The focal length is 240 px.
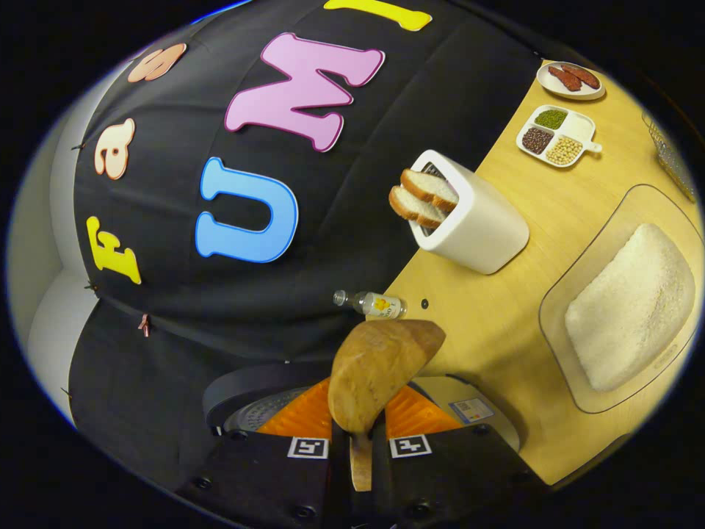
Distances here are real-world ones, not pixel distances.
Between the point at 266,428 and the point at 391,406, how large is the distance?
0.198 feet

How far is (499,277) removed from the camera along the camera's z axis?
359 mm

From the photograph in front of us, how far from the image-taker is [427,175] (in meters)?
0.337

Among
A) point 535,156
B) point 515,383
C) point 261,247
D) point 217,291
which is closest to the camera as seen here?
point 515,383

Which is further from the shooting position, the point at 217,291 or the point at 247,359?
the point at 247,359

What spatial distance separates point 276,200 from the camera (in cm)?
55.2

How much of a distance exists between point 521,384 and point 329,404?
0.338 meters

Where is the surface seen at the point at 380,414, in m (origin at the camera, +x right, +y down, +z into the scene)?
(0.013, 0.077, 0.087)

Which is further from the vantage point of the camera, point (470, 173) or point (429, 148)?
point (429, 148)

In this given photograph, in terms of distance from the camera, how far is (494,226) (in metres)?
0.274

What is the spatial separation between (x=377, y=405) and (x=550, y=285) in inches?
13.17

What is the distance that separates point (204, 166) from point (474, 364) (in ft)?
2.592

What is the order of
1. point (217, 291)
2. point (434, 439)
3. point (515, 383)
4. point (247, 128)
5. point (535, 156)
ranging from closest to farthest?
1. point (434, 439)
2. point (515, 383)
3. point (535, 156)
4. point (247, 128)
5. point (217, 291)

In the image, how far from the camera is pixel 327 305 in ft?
2.585

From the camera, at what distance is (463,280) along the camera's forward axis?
0.439 metres

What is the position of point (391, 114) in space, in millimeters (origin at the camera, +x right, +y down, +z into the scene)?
(91, -401, 442)

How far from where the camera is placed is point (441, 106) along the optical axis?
423 millimetres

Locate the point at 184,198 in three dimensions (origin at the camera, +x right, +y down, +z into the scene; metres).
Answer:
(-0.479, -0.219, 0.518)

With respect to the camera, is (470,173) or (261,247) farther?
(261,247)

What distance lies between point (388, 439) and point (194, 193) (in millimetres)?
705

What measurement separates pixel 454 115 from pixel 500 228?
1.346 feet

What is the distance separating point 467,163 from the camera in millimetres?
526

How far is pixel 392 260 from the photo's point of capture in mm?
716
